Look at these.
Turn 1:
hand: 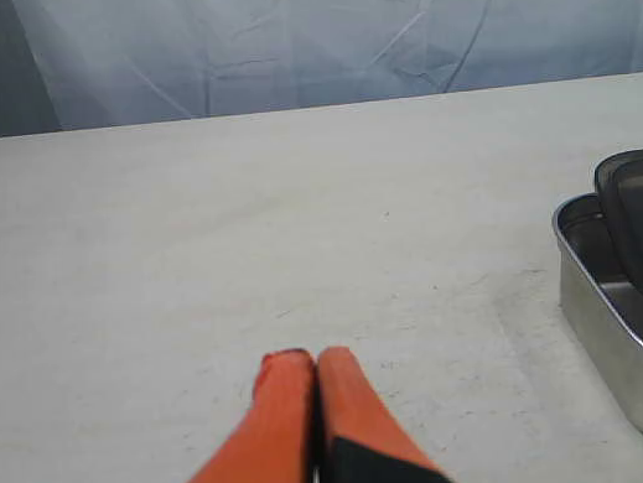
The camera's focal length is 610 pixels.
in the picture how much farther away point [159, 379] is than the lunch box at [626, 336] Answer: 7.8 cm
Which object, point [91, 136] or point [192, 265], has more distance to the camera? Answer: Point [91, 136]
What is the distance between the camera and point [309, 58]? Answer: 67.5 cm
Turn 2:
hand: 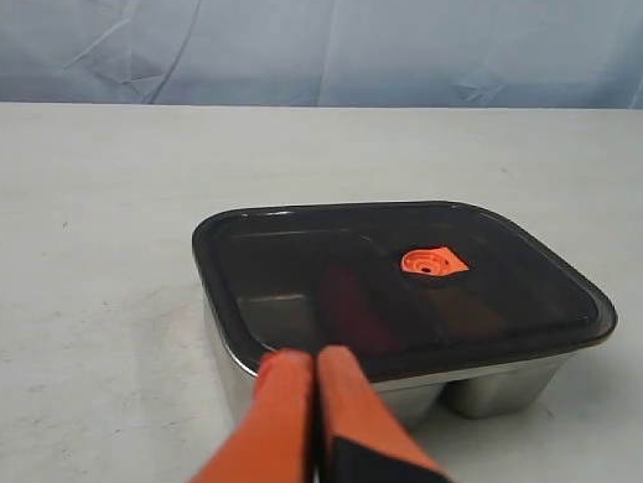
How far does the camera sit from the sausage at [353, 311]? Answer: 30.9 cm
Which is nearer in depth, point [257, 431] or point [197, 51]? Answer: Point [257, 431]
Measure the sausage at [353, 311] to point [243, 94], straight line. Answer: 48.4 cm
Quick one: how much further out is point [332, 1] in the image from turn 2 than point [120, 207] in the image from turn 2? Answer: 22.5 cm
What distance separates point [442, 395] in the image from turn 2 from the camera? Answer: 35.4 cm
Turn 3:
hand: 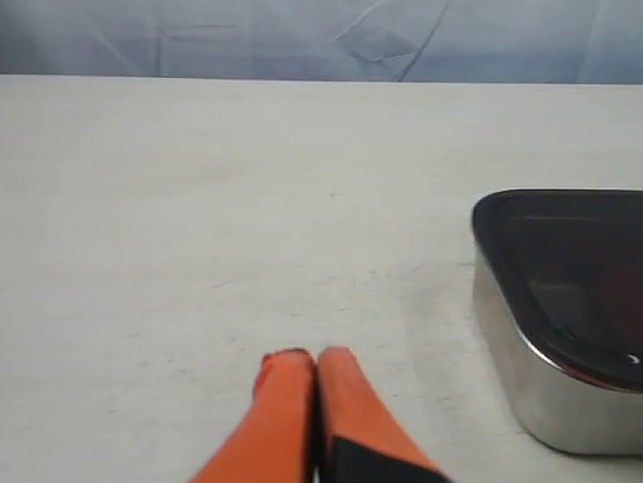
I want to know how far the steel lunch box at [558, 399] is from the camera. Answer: 28.1 cm
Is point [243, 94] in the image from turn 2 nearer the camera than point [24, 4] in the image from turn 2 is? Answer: No
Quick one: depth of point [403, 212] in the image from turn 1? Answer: 47.7 cm
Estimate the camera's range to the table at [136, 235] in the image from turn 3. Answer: 42.0 cm
